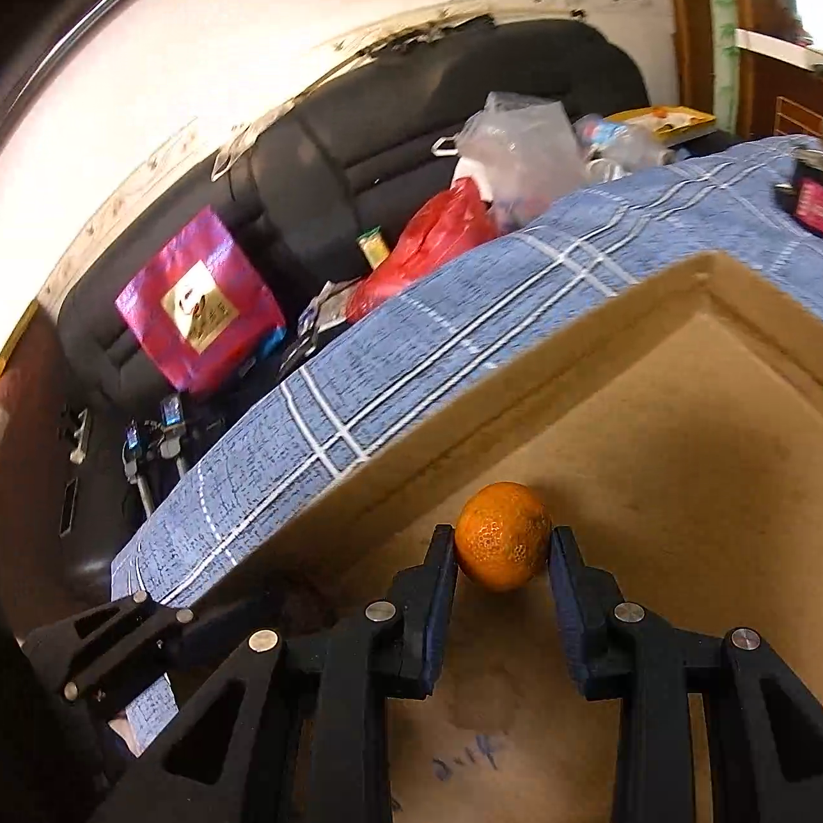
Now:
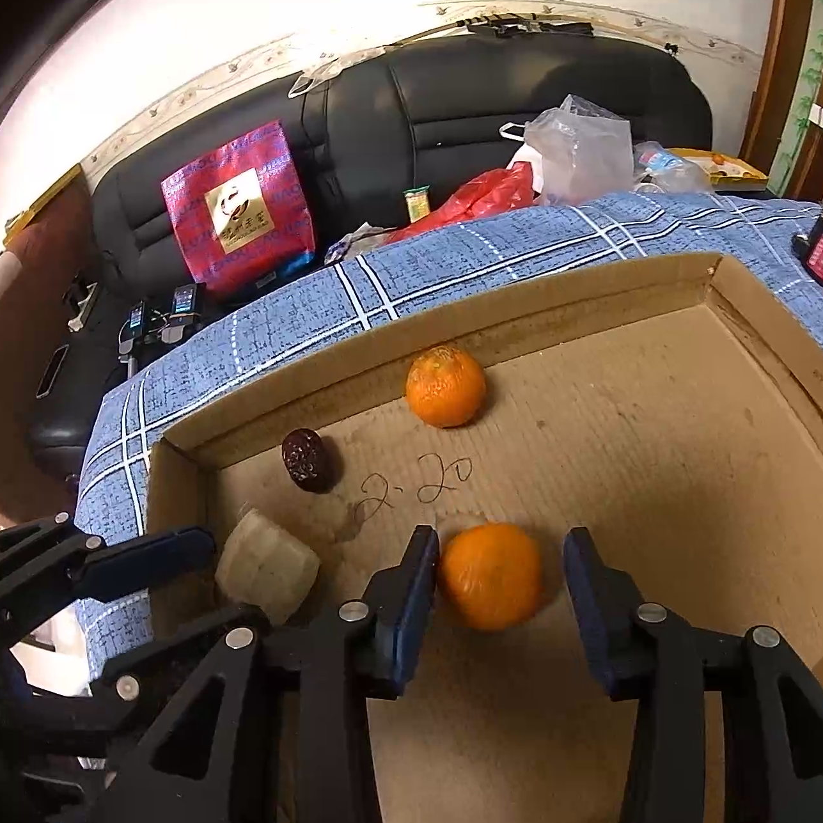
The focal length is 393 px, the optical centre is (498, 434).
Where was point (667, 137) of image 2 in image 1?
[602, 104]
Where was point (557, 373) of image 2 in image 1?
[550, 471]
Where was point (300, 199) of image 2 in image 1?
[256, 278]
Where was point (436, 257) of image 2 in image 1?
[381, 351]
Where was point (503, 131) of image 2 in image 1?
[436, 149]
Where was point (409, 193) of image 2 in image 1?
[362, 239]
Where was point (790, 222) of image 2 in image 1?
[763, 170]
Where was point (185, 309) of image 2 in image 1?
[176, 420]
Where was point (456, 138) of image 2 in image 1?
[392, 170]
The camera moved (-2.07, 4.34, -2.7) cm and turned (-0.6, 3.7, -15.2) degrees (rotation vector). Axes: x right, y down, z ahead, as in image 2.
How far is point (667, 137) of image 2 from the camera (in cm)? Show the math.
Same point in image 1: (602, 104)
Lens distortion: too large to triangulate
Depth ≈ 78.4 cm
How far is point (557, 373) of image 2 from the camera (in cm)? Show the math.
Same point in image 1: (550, 471)
Lens distortion: small
Without the rotation = (550, 471) rotated by (0.6, -3.7, 15.2) degrees = (514, 476)
Disparity in y = 476 - 373 = 103 px
Pixels from centre = 476 - 434 = 42 px
Depth = (focal length * move down - pixels from centre * move ahead) / disparity = (393 * 4.34 - 42 * (-2.7)) / 103 = (1705.62 - (-113.4)) / 103 = 1819.02 / 103 = 17.7 cm
